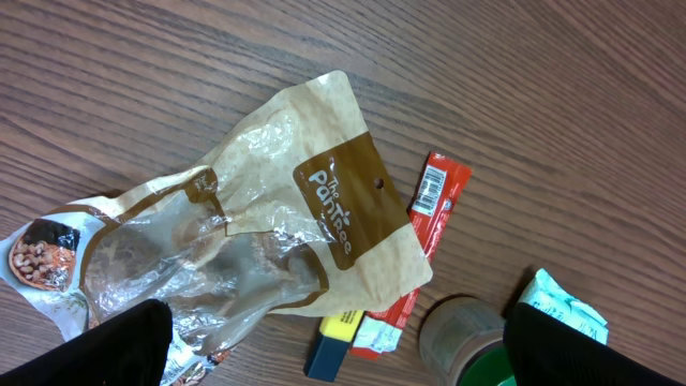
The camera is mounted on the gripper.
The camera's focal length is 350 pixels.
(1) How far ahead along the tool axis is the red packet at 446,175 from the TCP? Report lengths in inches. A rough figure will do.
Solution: 6
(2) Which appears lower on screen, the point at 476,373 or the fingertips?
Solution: the point at 476,373
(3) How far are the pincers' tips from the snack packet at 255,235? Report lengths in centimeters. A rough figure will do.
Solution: 12
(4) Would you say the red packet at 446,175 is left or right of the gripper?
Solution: right
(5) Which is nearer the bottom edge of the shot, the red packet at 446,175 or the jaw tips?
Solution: the jaw tips
